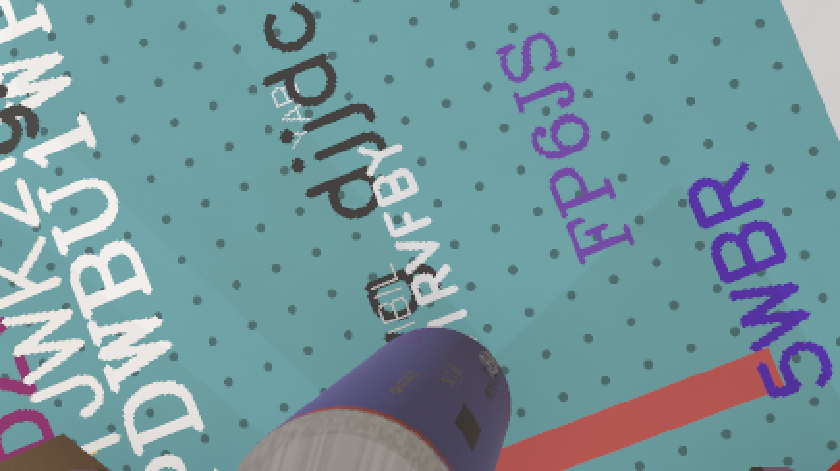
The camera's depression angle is 80°.
